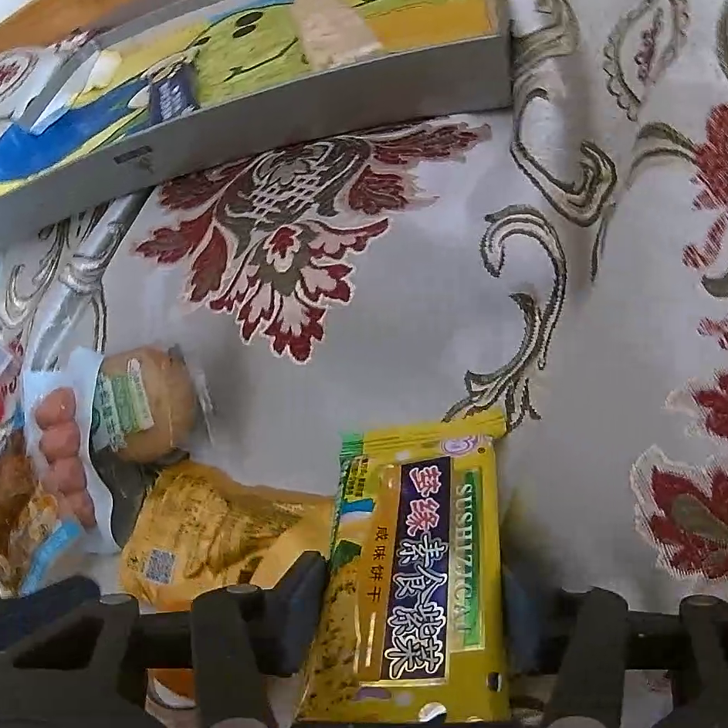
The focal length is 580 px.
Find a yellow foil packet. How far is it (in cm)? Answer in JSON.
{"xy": [409, 642], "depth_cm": 11.5}
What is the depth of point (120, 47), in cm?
38.4
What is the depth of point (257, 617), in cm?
9.5
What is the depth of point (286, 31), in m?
0.329
